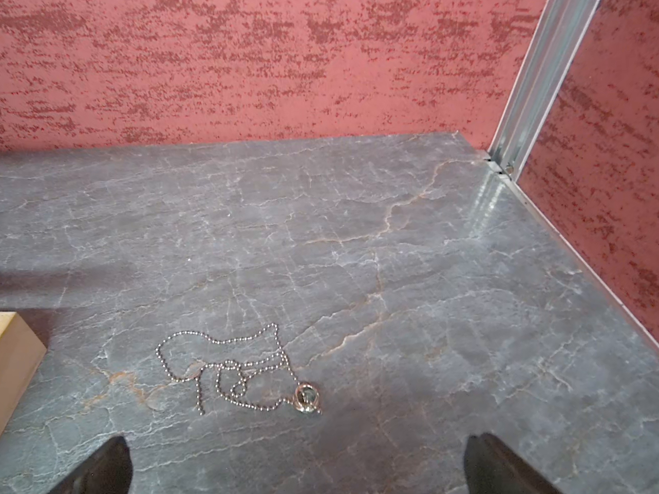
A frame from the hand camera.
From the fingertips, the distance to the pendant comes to 12.0 centimeters.
